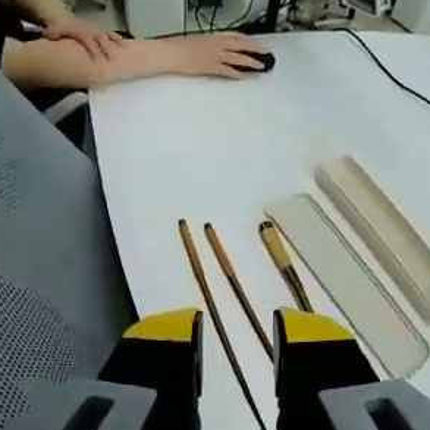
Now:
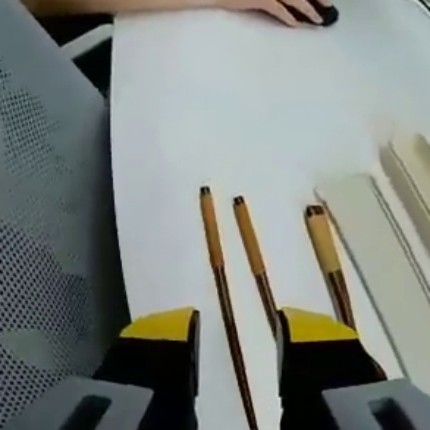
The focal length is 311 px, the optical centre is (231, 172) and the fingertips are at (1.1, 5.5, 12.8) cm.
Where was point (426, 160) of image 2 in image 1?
[354, 174]
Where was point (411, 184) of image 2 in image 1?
[342, 194]
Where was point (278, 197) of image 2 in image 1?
[236, 219]
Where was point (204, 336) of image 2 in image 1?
[205, 335]
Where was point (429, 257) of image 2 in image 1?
[367, 247]
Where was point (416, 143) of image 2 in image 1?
[344, 162]
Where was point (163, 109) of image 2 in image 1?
[141, 164]
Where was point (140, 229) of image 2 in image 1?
[137, 256]
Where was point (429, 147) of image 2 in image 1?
[356, 164]
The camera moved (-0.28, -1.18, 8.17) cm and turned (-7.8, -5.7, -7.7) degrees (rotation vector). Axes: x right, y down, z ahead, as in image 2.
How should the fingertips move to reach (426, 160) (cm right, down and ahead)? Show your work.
In image 1: (354, 174)
Lens distortion: too large to triangulate
Depth ≈ 25.8 cm
Right of the camera ≈ 18.8 cm
Down from the camera ≈ -1.2 cm
Offset = (right, down, depth) − fingertips = (18.8, -1.2, 25.8) − (1.1, 5.5, 12.8) = (17.7, -6.7, 13.0) cm
Would the fingertips close on that exact spot? no
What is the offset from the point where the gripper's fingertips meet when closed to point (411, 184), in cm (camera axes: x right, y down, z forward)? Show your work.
In image 1: (342, 194)
Lens distortion: too large to triangulate
Depth ≈ 24.9 cm
Right of the camera ≈ 16.3 cm
Down from the camera ≈ 1.0 cm
Offset = (right, down, depth) − fingertips = (16.3, 1.0, 24.9) − (1.1, 5.5, 12.8) = (15.2, -4.5, 12.1) cm
Would the fingertips close on that exact spot? no
